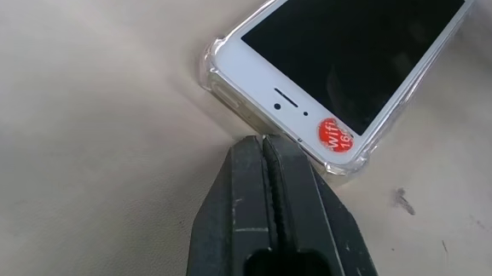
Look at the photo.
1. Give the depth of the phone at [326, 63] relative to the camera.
The distance between the lens and the phone at [326, 63] is 11.4 cm.
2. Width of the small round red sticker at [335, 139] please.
The small round red sticker at [335, 139] measures 1.2 cm across.
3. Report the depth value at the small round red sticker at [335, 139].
The distance from the camera to the small round red sticker at [335, 139] comes out to 10.4 cm.
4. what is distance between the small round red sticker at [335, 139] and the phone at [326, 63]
The estimated distance from the phone at [326, 63] to the small round red sticker at [335, 139] is 2.8 cm.
